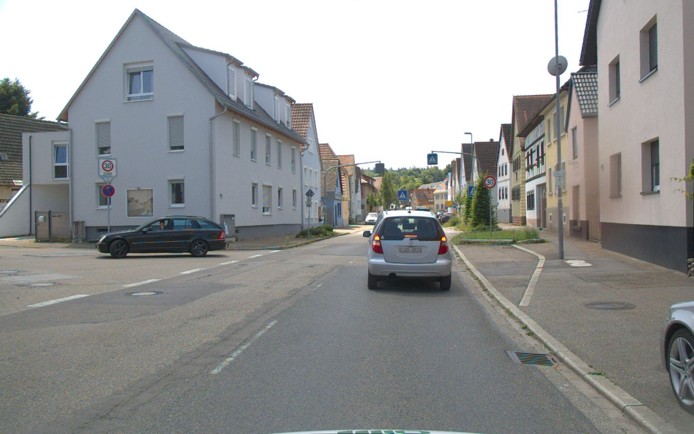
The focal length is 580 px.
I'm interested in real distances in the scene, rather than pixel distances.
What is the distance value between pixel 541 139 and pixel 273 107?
58.2 ft

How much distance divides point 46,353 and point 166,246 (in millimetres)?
14717

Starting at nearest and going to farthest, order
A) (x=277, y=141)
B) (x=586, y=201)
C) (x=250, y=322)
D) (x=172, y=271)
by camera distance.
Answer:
1. (x=250, y=322)
2. (x=172, y=271)
3. (x=586, y=201)
4. (x=277, y=141)

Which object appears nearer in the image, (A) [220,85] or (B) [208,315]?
(B) [208,315]

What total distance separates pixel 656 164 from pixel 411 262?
7891 millimetres

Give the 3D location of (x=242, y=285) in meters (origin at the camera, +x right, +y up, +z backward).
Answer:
(-2.36, -1.46, -12.52)

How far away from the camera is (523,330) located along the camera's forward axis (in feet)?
26.3

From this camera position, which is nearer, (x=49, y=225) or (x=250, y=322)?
(x=250, y=322)

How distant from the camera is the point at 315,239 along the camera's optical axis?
3397 centimetres

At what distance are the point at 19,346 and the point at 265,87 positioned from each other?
33274 millimetres

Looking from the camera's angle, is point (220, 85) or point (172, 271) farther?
point (220, 85)

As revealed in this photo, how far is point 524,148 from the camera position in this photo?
165 ft

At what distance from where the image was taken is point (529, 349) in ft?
22.6

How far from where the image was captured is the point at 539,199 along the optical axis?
4117 cm

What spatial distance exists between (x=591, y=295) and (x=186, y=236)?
578 inches

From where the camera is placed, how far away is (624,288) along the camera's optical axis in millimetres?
10766

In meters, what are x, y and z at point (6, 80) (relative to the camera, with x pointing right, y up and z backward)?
(-38.02, 13.88, -64.03)

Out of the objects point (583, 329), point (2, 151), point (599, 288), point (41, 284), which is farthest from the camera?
point (2, 151)

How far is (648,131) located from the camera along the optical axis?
14.9 m

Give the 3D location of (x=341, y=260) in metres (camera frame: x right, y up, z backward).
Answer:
(-0.36, -1.48, -19.14)

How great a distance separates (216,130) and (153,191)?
455 cm

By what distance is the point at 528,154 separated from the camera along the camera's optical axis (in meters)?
44.4

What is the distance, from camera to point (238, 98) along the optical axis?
109 ft
